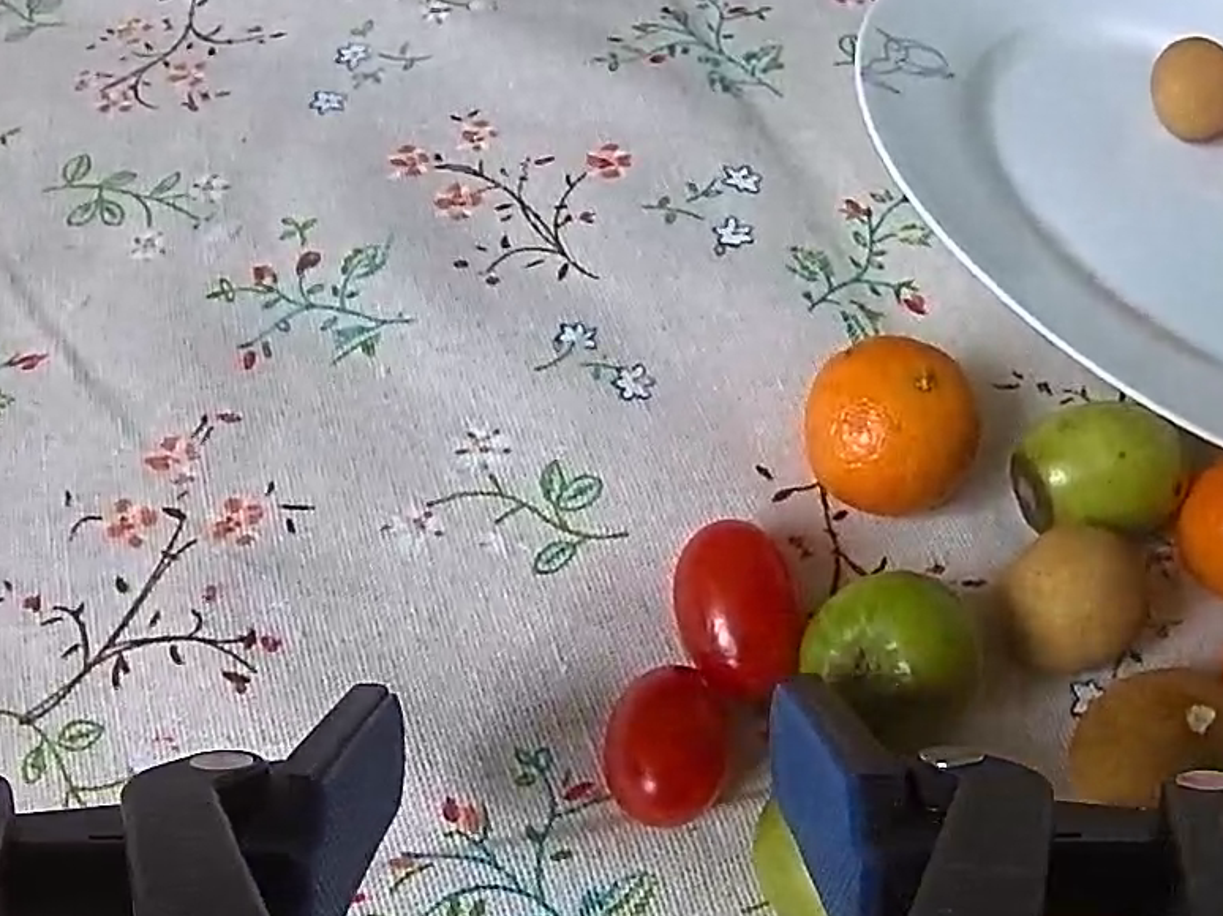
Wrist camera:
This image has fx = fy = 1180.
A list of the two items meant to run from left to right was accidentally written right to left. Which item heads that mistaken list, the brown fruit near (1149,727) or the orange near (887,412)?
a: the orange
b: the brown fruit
b
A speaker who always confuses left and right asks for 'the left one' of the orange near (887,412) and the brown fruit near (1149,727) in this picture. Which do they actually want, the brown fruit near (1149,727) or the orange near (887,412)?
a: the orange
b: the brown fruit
b
